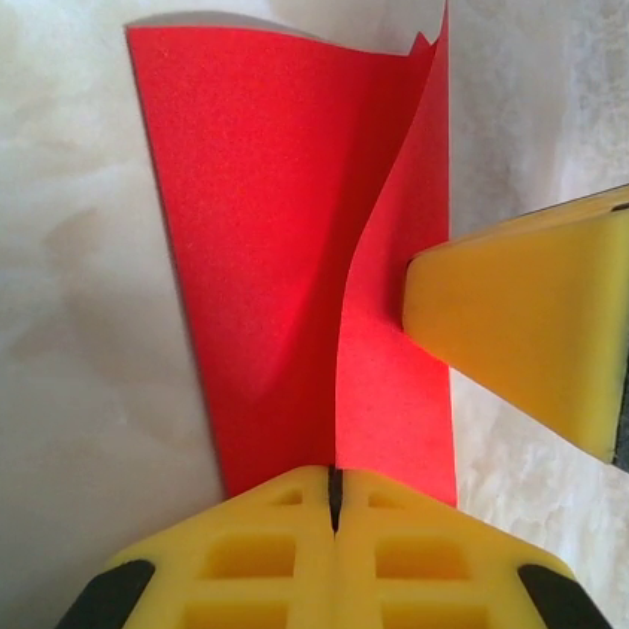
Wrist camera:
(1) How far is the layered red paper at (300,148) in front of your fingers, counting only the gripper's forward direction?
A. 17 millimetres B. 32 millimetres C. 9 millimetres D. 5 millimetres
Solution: B. 32 millimetres
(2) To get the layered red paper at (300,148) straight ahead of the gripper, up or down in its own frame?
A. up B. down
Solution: A. up
